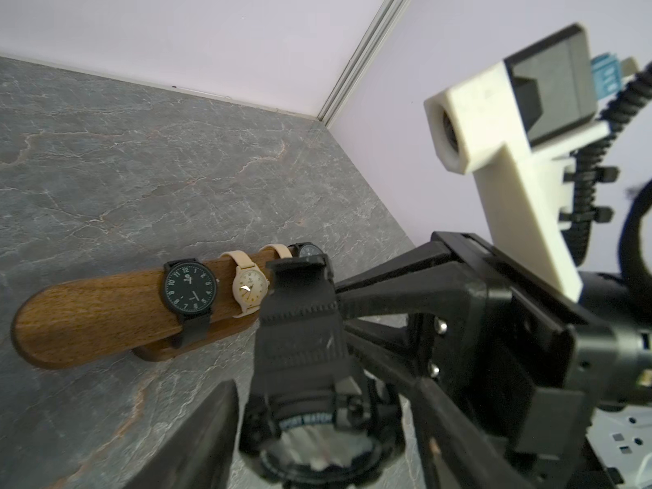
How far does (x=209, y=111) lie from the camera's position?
50.6cm

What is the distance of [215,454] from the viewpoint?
0.258ft

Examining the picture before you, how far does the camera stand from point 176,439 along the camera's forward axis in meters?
0.07

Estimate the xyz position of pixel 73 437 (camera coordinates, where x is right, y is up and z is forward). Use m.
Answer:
(-0.181, -0.130, 0.194)

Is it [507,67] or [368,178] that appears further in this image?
[368,178]

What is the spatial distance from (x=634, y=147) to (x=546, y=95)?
0.60m

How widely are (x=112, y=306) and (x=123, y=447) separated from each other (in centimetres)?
11.0

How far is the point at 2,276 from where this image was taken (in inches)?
8.62

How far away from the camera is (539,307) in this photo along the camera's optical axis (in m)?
0.10

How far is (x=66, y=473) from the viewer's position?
0.18 m

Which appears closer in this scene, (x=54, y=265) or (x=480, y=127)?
(x=480, y=127)

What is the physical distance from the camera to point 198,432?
0.227 feet

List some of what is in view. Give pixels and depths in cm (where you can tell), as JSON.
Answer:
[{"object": "stand", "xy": [107, 313], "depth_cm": 17.5}, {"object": "black sport watch", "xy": [302, 351]}]

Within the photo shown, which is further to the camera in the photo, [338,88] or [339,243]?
[338,88]

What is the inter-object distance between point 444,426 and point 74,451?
0.26 meters

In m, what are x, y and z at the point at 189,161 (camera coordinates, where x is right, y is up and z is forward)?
(-0.205, 0.117, 0.406)

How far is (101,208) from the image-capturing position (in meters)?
0.29

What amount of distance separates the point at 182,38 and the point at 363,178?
470mm
